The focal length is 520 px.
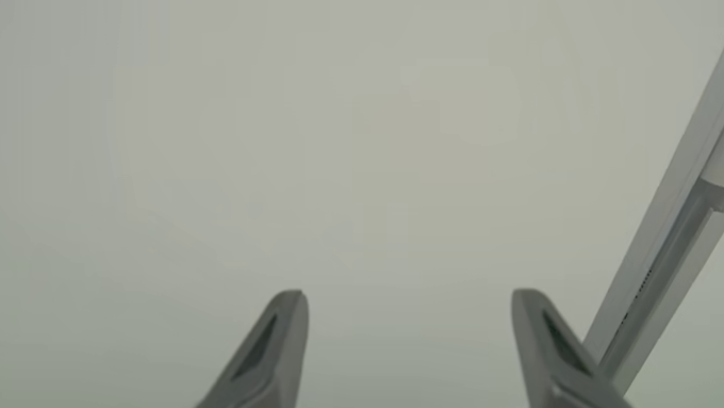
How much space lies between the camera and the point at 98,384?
45.8cm

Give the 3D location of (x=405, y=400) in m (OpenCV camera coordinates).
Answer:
(0.040, 0.182, 0.470)

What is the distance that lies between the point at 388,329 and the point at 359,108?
18.9 cm

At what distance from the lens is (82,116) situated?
0.356 metres

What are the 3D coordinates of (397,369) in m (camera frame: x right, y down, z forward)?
(0.032, 0.147, 0.454)

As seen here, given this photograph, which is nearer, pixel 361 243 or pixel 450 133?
pixel 450 133

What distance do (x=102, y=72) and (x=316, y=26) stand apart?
5.26 inches

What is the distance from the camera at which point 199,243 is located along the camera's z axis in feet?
1.307

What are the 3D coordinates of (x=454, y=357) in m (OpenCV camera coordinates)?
(0.082, 0.136, 0.451)

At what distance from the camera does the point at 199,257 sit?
40.3 centimetres

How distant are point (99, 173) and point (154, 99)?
0.222 ft

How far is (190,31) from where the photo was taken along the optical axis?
0.333m

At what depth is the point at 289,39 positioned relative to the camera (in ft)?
1.100

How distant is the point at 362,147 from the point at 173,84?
0.123 metres

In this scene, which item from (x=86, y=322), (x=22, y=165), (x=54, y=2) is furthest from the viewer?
(x=86, y=322)

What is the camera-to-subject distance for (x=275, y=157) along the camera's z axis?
36.8 centimetres

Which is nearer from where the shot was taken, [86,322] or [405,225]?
[405,225]

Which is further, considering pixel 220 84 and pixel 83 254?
pixel 83 254

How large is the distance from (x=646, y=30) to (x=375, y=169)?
0.205 m

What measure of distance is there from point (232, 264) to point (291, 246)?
48 millimetres

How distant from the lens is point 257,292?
1.374 feet

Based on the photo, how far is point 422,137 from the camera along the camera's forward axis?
0.363 metres

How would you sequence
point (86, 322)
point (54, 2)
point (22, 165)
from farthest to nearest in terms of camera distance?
point (86, 322) > point (22, 165) > point (54, 2)
